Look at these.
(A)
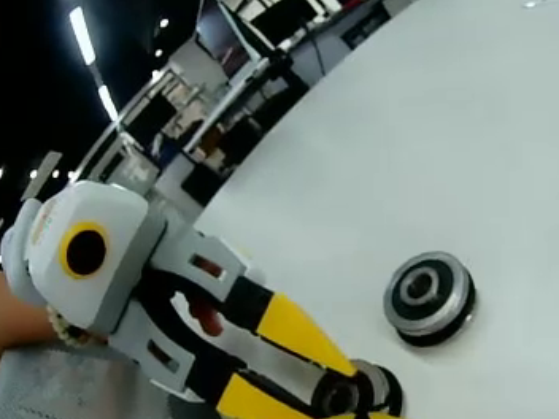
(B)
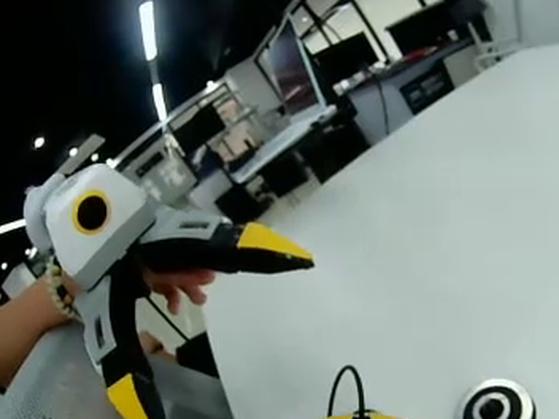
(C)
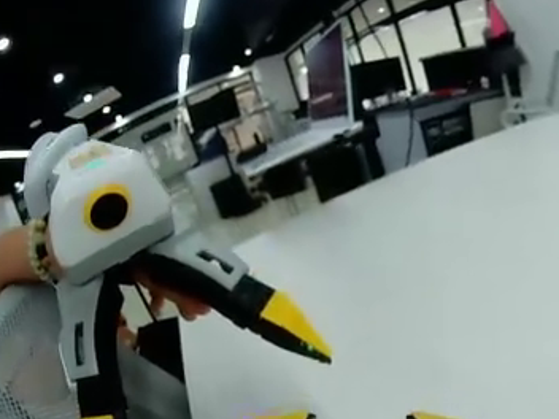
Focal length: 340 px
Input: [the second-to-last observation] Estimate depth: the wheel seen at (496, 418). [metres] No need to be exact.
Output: approximately 0.1 m
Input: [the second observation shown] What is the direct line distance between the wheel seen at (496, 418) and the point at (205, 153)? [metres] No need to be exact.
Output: approximately 3.7 m
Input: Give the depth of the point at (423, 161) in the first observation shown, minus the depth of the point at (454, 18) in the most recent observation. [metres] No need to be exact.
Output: -2.4 m
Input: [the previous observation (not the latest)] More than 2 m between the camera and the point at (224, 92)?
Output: yes
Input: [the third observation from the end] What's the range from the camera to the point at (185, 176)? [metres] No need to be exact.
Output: approximately 3.5 m
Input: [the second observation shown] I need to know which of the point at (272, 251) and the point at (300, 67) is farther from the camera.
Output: the point at (300, 67)
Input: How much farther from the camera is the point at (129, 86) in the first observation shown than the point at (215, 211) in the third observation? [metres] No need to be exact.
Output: 0.6 m
